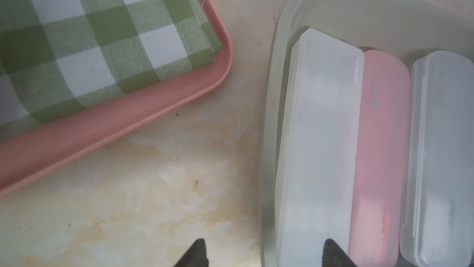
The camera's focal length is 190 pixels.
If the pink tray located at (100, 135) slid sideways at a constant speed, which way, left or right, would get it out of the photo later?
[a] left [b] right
b

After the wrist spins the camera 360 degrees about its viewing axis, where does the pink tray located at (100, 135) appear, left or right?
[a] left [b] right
a

